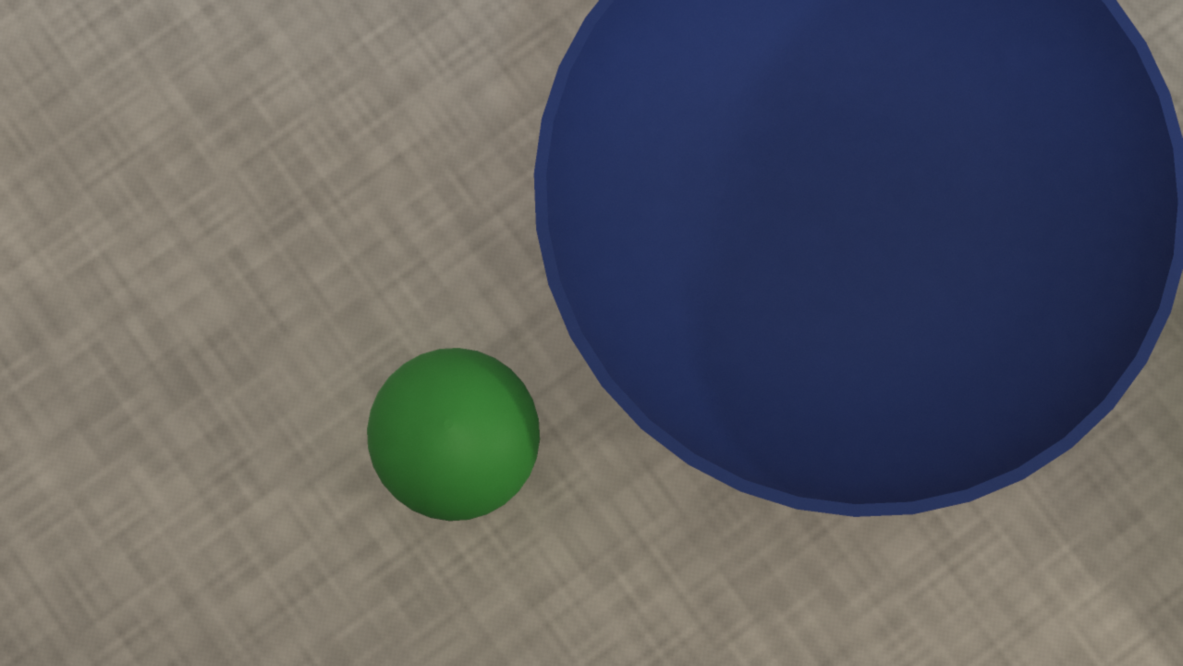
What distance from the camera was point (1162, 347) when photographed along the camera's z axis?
0.53m

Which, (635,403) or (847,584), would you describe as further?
(847,584)

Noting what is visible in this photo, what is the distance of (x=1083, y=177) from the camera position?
0.52m

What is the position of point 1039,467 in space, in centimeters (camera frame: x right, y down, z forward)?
(10.6, 3.2, 48.0)

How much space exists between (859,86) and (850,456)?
101mm

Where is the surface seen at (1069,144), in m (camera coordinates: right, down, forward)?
(0.123, -0.048, 0.522)

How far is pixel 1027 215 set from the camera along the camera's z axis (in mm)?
528

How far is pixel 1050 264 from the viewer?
0.52m

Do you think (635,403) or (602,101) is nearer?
(635,403)

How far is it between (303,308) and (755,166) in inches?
4.88

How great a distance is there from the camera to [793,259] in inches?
20.85

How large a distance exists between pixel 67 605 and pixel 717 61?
21.8 cm

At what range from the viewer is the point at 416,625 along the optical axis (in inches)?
20.38

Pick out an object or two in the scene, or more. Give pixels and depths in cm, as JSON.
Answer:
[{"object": "ball", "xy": [453, 434], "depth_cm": 48.3}]

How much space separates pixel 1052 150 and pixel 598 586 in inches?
6.39

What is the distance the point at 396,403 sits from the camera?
1.604 feet

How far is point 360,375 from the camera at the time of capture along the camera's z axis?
528 mm

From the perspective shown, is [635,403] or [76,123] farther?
[76,123]
